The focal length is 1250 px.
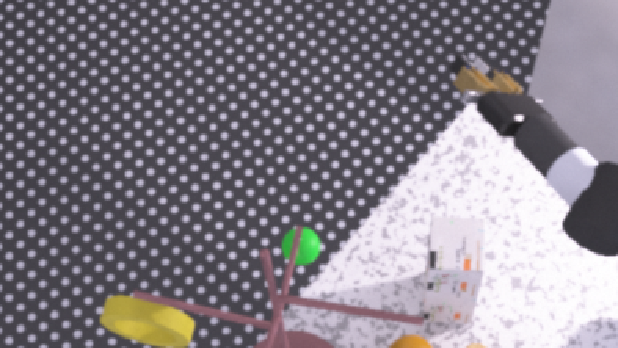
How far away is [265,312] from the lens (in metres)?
2.35

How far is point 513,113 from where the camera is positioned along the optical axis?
1361mm

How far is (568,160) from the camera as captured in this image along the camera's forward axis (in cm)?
132.2

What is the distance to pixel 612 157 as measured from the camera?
2.08 meters

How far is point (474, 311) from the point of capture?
1.61m

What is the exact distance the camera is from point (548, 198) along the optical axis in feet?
5.67

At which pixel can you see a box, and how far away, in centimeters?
[454, 268], 147.4 centimeters

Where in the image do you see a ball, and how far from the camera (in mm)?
[305, 246], 1402 mm

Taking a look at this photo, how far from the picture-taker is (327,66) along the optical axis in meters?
2.56

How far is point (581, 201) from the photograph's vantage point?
1.29m
